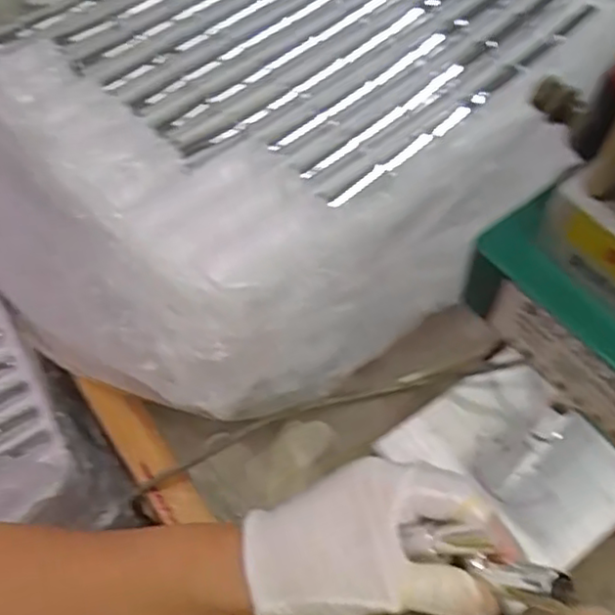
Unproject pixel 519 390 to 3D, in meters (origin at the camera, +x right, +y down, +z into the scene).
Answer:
(0.141, 0.055, 0.432)

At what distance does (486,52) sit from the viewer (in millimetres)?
497

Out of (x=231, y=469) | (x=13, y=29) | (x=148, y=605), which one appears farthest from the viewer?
(x=13, y=29)

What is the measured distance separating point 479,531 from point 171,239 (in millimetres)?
235

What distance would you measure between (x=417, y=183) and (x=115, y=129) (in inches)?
7.92

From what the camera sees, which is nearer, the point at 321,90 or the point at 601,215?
the point at 601,215

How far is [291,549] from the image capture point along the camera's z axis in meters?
0.302

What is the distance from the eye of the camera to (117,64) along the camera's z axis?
0.476 meters

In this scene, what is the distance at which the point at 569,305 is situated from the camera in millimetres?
208

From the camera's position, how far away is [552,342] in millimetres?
216

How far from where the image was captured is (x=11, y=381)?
56.7 cm

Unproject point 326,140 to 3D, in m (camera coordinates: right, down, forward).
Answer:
(0.013, -0.111, 0.443)

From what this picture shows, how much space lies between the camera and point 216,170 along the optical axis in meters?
0.432

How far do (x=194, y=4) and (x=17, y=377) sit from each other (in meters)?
0.338

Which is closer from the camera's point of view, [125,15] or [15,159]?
[15,159]

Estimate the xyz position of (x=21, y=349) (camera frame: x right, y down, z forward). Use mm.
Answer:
(-248, 37, 579)

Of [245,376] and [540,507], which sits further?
[540,507]

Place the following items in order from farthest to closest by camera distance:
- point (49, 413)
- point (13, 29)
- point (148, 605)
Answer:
point (49, 413) → point (13, 29) → point (148, 605)

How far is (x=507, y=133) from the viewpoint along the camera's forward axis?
44.2 cm

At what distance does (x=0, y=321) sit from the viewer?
1.940ft

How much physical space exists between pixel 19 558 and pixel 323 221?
0.818 feet

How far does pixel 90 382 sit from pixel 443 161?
0.277 meters

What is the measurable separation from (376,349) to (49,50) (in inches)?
12.51
